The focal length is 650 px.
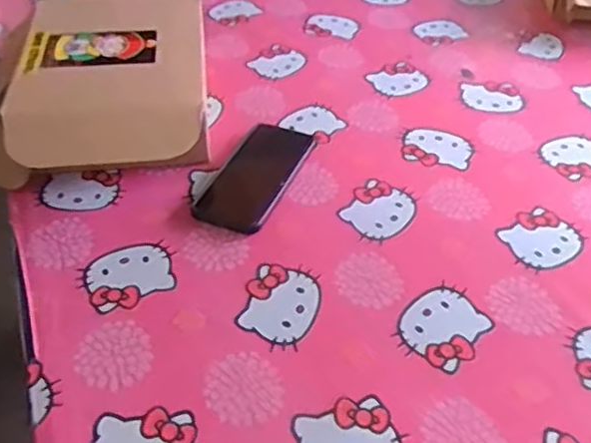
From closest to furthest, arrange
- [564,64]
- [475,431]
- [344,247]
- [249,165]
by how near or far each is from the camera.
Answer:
[475,431]
[344,247]
[249,165]
[564,64]

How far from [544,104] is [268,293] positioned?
1.529 feet

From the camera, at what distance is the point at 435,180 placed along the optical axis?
2.334ft

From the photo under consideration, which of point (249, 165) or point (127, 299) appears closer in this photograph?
point (127, 299)

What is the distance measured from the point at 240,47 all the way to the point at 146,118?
0.762ft

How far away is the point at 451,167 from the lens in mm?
727

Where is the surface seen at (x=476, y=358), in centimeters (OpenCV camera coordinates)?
(15.5, 11.7, 54.5)

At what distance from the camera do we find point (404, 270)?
0.618 meters

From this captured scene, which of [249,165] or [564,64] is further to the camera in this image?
[564,64]

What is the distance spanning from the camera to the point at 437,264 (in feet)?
2.036

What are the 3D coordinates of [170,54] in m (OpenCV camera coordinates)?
(-0.146, -0.195, 0.762)

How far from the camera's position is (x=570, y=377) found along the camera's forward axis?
530mm

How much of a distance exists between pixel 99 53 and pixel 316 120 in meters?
0.266

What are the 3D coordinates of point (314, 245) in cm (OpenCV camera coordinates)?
(1.9, 2.4, 64.1)

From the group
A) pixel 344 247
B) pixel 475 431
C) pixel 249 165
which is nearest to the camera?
pixel 475 431

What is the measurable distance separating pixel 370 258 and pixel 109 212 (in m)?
0.284

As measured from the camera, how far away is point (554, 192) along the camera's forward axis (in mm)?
694

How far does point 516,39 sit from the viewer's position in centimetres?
94.2

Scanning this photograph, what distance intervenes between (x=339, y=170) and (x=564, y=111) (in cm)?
31.4

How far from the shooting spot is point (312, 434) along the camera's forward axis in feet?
1.629

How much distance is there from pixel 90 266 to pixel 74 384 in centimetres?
13.6

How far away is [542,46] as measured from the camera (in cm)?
92.5
